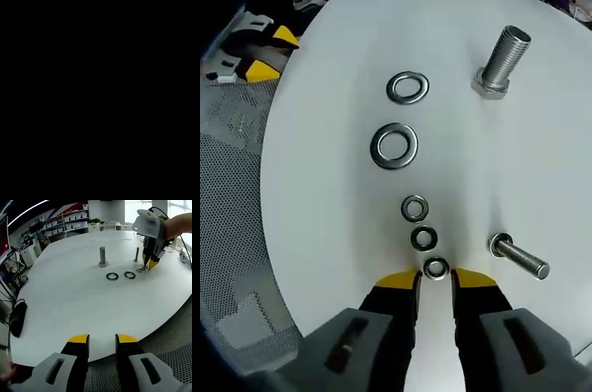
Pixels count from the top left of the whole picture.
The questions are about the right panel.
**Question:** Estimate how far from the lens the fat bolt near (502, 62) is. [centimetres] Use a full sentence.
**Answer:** In camera coordinates, the fat bolt near (502, 62) has a depth of 7.2 centimetres.

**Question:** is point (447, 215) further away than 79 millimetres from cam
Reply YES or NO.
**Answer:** YES.

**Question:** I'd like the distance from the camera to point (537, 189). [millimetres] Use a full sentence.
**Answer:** From the lens, point (537, 189) is about 103 millimetres away.

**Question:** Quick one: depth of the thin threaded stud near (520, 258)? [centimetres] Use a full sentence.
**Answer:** From where the picture was taken, the thin threaded stud near (520, 258) is about 7.1 centimetres away.

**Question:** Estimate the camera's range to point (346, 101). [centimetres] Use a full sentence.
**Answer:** From the lens, point (346, 101) is about 13.4 centimetres away.

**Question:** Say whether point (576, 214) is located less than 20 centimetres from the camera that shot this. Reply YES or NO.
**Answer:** YES.

